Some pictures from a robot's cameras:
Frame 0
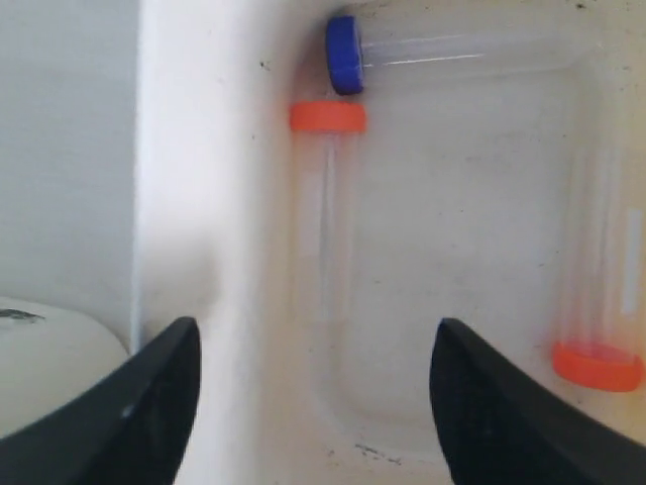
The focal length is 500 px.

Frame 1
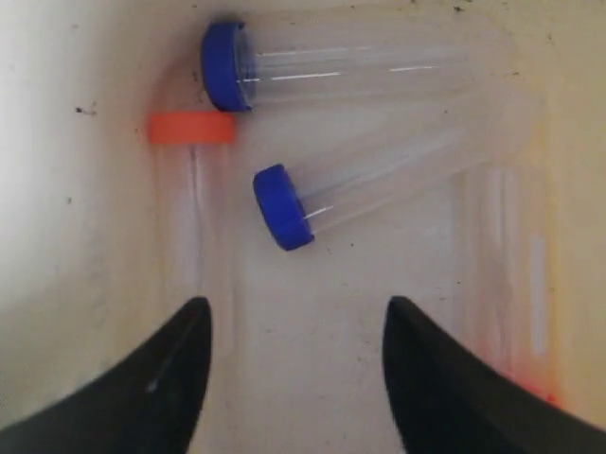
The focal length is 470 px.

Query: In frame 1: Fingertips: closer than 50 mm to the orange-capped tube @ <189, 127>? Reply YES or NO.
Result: NO
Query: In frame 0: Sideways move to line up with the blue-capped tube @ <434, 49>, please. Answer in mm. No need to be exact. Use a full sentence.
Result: The left/right gap between the gripper fingers and the blue-capped tube @ <434, 49> measures 56 mm to the right.
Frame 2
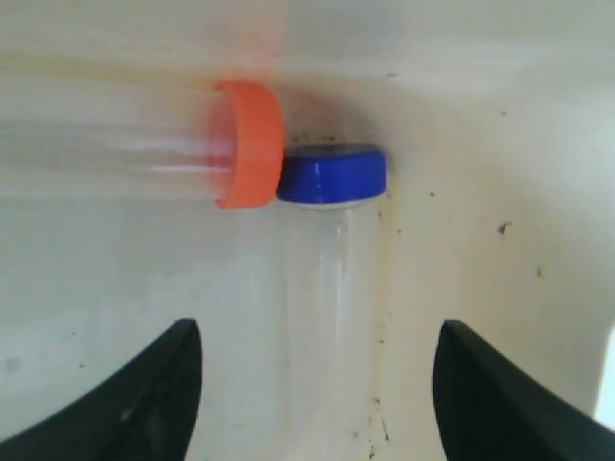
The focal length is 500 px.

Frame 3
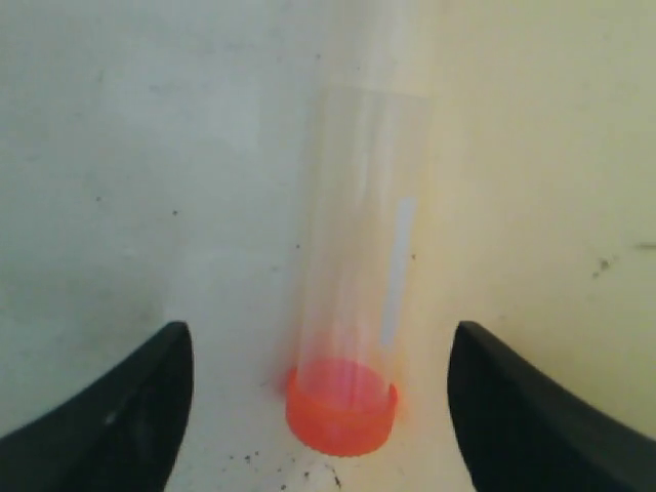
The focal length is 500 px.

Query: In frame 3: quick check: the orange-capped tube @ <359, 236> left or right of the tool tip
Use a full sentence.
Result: To center on the orange-capped tube @ <359, 236>, the arm must translate right.
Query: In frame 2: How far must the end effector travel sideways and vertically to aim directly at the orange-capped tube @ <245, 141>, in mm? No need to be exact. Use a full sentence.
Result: The horizontal and vertical correction to target the orange-capped tube @ <245, 141> is 20 mm to the left and 45 mm up.
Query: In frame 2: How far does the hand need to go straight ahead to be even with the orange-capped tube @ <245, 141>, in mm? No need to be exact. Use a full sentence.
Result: In the gripper's forward direction, the gap from the tips to the orange-capped tube @ <245, 141> measures 32 mm.
